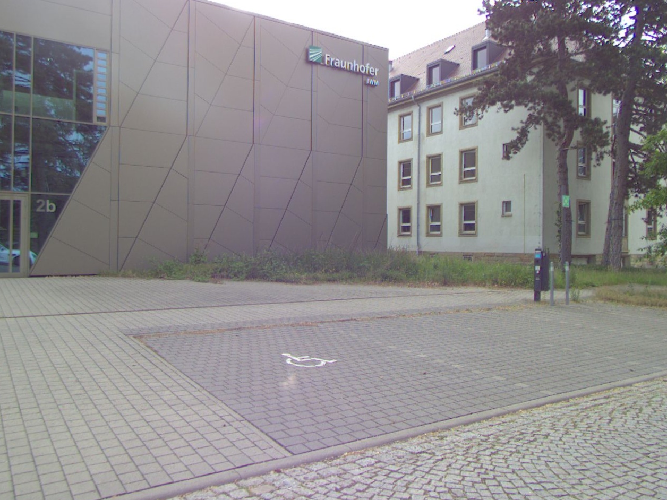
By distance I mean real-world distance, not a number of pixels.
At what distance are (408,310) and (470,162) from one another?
2843cm

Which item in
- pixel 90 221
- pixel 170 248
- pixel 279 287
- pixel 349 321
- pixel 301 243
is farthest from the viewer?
pixel 301 243

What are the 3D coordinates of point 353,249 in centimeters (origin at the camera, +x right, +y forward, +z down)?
(73, 1967, -1)

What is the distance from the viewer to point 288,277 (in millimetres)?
16910

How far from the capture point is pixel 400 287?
15942 millimetres

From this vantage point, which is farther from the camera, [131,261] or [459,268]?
[459,268]

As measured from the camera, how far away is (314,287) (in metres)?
14.9

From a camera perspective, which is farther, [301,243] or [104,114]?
[301,243]

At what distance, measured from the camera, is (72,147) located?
41705 millimetres

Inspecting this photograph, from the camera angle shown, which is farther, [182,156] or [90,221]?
[182,156]

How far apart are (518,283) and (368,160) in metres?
8.70

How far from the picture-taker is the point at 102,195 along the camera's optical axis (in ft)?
55.5

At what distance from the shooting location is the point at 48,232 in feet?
52.5

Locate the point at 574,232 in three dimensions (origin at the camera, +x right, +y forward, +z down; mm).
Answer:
(14642, 33637, -1071)

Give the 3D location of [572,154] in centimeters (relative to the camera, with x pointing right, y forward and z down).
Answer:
(1449, 3342, -563)

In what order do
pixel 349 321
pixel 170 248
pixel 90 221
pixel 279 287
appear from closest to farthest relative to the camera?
pixel 349 321 < pixel 279 287 < pixel 90 221 < pixel 170 248

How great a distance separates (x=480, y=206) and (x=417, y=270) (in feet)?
57.9

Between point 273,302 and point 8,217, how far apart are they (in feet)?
31.8

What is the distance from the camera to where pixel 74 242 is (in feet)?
54.0

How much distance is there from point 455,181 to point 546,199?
6254 millimetres

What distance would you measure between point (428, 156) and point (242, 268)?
2500 cm

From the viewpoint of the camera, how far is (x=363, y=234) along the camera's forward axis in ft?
78.0

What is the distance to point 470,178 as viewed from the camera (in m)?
35.3
